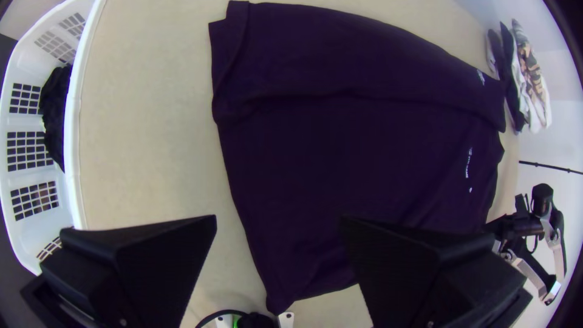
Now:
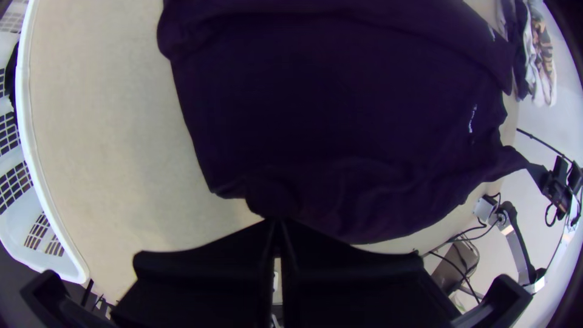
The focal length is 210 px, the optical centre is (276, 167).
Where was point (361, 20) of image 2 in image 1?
[363, 95]
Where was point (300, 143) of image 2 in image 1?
[317, 198]
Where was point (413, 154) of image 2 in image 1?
[413, 203]
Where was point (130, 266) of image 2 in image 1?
hidden
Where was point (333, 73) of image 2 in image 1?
[342, 141]
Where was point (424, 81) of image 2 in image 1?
[418, 139]
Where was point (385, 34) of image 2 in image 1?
[383, 104]
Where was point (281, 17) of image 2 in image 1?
[302, 98]
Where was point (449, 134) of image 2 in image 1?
[445, 182]
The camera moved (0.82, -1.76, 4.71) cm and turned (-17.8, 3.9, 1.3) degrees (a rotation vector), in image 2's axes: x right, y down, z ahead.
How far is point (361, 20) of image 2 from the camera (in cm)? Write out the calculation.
Match in image 1: (363, 95)
Lens distortion: too large to triangulate
Depth by eye ≈ 15.1 cm
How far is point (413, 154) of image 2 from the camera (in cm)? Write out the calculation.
Match in image 1: (413, 203)
Lens distortion: too large to triangulate
Depth by eye ≈ 22.2 cm
